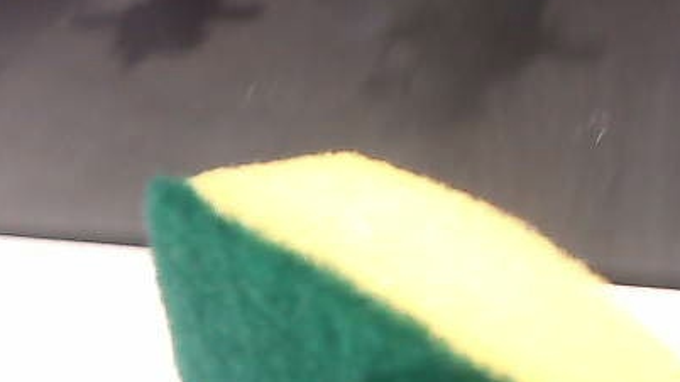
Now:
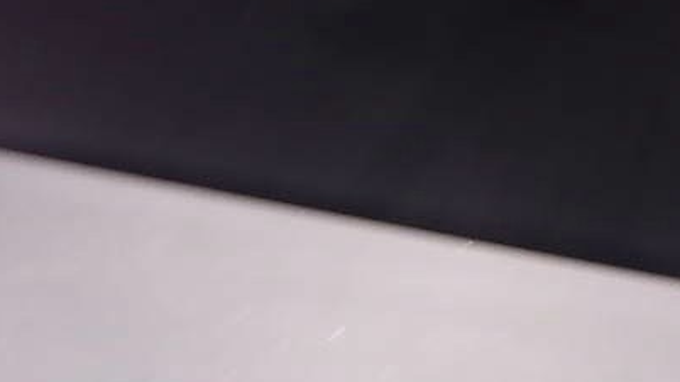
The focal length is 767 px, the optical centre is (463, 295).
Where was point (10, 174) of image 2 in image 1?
[52, 248]
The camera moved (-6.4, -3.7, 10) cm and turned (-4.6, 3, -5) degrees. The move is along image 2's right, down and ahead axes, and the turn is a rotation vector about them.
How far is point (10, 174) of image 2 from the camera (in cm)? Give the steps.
Same point in image 1: (52, 248)
Lens distortion: small
With the camera's turn undone = (52, 248) rotated by (4.6, -3, 5) degrees = (3, 144)
Parallax in y = 144 − 174 = -30 px
Pixels from centre = 144 − 295 = -151 px
Depth = (focal length × move down − pixels from centre × move ahead) ÷ parallax = (767 × (-3.7) − (-151) × 10) ÷ (-30) = (-2837.9 − (-1510)) ÷ (-30) = -1327.9 ÷ (-30) = 44.3 cm
